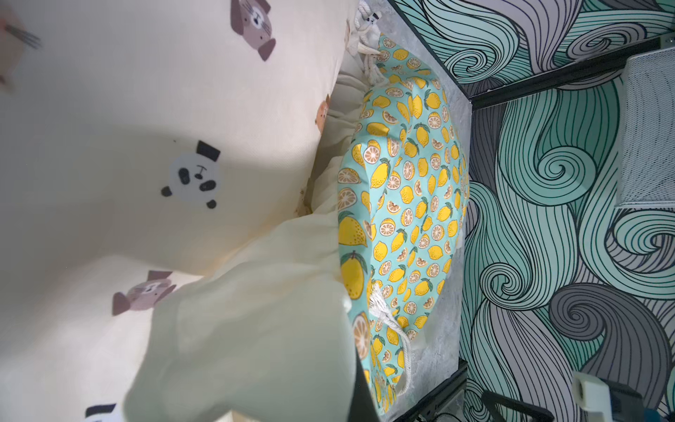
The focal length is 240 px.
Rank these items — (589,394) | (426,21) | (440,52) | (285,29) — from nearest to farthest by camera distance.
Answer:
(285,29)
(589,394)
(426,21)
(440,52)

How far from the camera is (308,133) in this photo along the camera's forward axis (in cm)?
17.7

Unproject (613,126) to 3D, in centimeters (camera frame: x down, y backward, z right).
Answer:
(-17.1, -49.8, 59.1)

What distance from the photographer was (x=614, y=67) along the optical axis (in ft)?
1.642

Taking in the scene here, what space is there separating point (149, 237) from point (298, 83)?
12.3 centimetres

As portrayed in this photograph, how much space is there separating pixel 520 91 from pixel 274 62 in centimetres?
74.6

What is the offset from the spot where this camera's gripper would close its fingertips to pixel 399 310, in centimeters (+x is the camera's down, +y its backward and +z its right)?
(7.7, -23.1, 9.0)

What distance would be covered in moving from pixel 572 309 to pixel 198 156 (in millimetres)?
760

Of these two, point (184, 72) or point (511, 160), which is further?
point (511, 160)

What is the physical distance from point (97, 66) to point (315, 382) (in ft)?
0.428

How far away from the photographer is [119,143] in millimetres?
98

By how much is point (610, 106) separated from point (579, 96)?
0.194ft

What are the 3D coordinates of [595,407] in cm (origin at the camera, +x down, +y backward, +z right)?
(20.5, -26.3, 29.3)

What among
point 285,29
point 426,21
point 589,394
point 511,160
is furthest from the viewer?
point 511,160

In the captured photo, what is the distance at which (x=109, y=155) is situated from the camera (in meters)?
0.097

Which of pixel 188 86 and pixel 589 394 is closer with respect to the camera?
pixel 188 86

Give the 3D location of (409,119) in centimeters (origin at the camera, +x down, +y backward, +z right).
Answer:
(-9.2, -24.9, 8.0)

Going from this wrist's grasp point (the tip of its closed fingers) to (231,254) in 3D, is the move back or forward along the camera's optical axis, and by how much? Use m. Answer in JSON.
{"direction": "forward", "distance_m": 0.056}

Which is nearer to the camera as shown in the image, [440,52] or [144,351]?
[144,351]

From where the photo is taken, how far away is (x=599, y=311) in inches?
19.49

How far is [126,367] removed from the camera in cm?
13.0

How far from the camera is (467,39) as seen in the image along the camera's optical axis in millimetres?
523

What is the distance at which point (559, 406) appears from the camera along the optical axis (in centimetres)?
53.0

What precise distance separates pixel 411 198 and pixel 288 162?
0.534 feet

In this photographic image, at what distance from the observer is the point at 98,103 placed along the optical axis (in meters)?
0.090

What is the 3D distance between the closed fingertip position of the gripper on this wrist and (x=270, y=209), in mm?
97

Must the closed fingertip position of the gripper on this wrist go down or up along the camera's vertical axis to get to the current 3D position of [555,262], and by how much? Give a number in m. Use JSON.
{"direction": "down", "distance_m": 0.059}
